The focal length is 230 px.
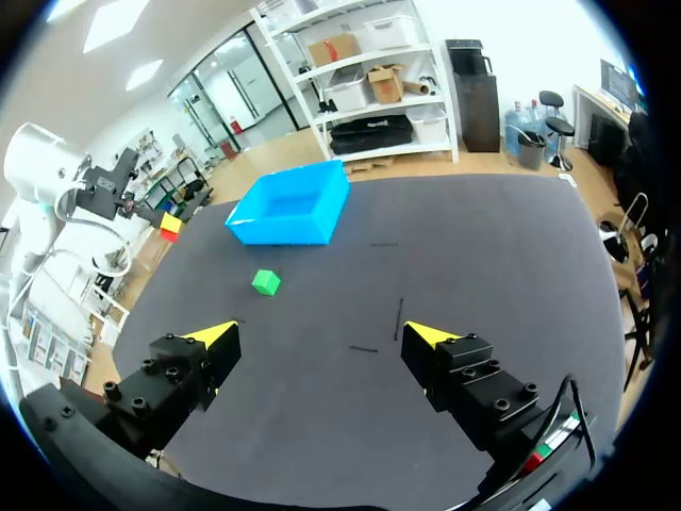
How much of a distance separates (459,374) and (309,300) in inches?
11.14

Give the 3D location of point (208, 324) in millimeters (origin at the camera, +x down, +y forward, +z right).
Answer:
(146, 373, -232)

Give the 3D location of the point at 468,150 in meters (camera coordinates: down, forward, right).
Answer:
(-0.840, 1.532, 1.204)

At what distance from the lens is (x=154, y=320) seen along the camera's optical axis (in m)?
0.442

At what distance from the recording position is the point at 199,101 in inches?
125.33

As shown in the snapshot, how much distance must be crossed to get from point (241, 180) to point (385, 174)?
204.0cm

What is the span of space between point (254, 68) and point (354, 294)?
406.8 centimetres

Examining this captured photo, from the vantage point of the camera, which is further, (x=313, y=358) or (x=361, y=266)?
(x=361, y=266)

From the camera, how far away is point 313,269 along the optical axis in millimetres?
368

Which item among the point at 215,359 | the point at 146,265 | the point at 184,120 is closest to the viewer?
the point at 215,359

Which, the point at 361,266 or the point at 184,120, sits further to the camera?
the point at 184,120

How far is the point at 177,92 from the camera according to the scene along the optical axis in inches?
118.85

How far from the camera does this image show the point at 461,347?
6.8 cm

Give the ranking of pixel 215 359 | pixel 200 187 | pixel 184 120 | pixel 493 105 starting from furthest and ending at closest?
pixel 184 120 > pixel 200 187 > pixel 493 105 > pixel 215 359

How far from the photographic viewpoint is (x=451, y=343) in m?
0.073

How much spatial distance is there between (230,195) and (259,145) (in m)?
1.703

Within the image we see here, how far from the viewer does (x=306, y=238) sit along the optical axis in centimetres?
39.5

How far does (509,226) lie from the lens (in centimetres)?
26.8

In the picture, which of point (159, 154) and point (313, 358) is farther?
point (159, 154)

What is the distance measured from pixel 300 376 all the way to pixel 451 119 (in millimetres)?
1806

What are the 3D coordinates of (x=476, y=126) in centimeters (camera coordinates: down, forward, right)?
(-97.9, 132.1, 118.2)

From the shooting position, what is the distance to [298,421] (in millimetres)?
213

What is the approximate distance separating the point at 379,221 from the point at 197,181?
12.153 ft
